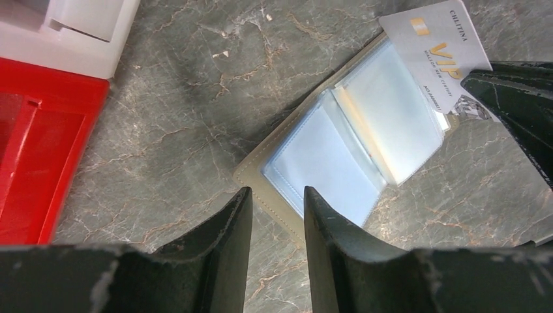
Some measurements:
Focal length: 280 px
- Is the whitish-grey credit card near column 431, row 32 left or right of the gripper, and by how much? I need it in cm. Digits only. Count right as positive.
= 8.3
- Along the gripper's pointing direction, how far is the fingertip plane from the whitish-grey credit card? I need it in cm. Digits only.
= 6.5
